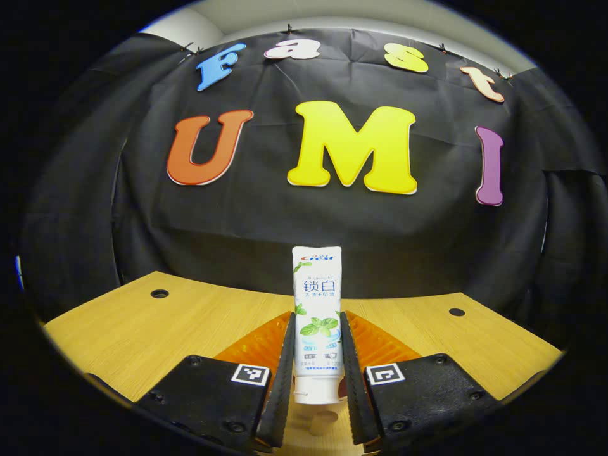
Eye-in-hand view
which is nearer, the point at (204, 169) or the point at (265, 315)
The point at (265, 315)
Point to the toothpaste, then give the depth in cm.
(316, 316), 11.6 cm
